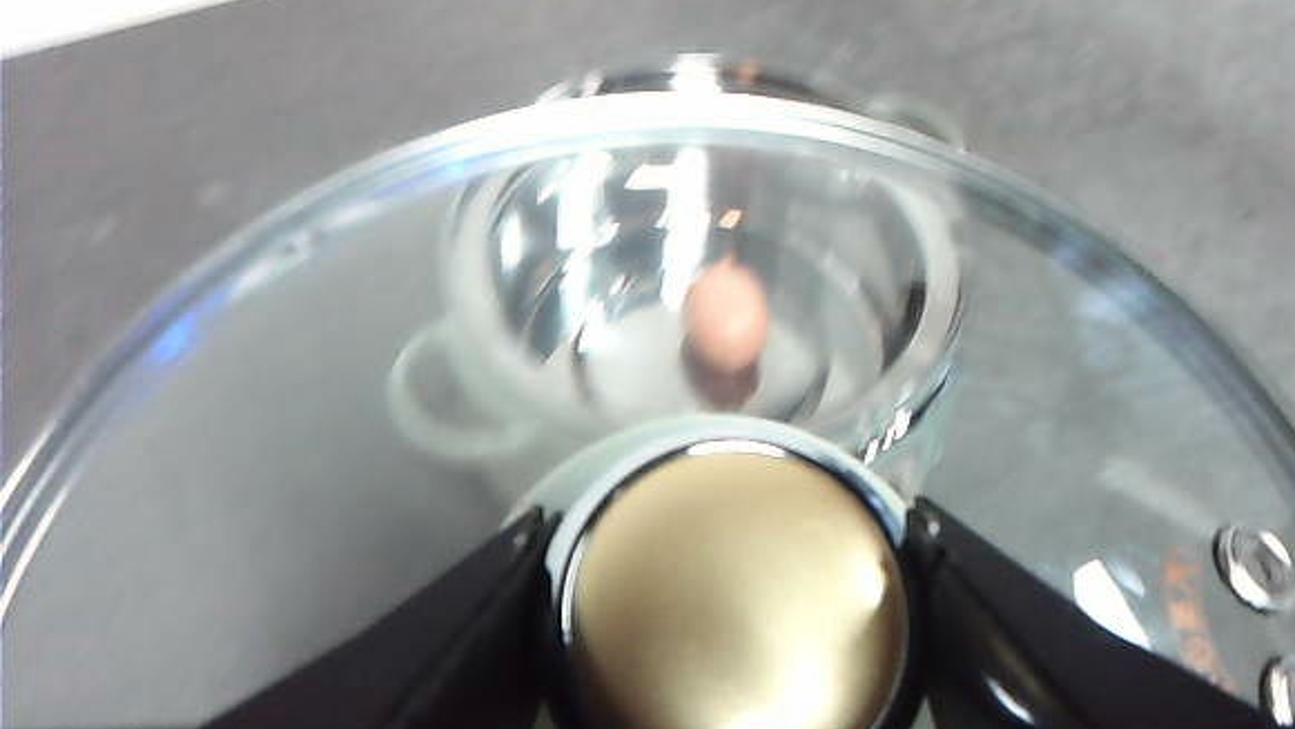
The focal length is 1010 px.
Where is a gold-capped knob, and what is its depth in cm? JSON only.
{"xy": [741, 598], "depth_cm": 10.4}
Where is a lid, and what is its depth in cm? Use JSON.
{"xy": [328, 413], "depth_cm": 53.0}
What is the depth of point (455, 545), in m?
0.48
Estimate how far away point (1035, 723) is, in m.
0.09
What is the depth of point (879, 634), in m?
0.10
